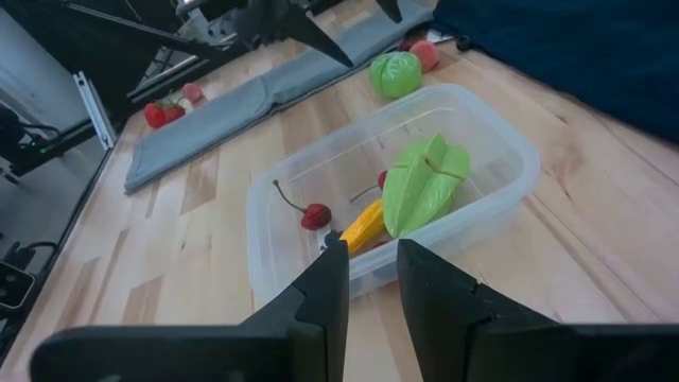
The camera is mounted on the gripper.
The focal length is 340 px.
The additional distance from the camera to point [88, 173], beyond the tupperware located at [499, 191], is 393 millimetres.
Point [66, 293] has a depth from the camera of 363 millimetres.
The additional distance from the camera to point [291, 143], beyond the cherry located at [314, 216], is 121 millimetres.
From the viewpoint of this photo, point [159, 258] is 338 millimetres away.
